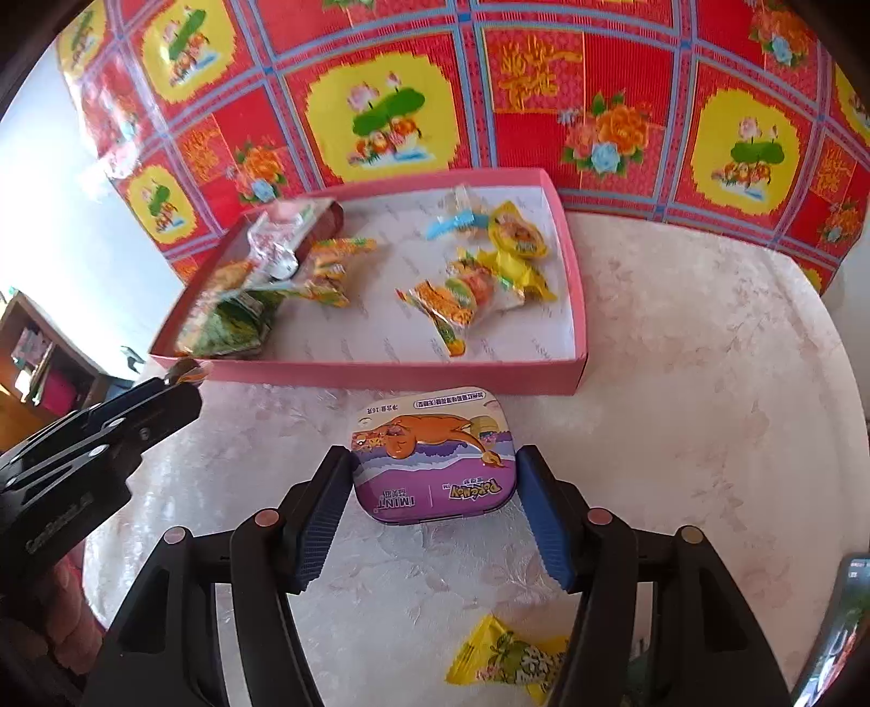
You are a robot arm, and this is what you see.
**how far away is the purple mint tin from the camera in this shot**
4.3 in

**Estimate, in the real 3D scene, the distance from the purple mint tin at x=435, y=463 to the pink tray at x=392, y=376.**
1.9 in

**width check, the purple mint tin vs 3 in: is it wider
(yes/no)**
no

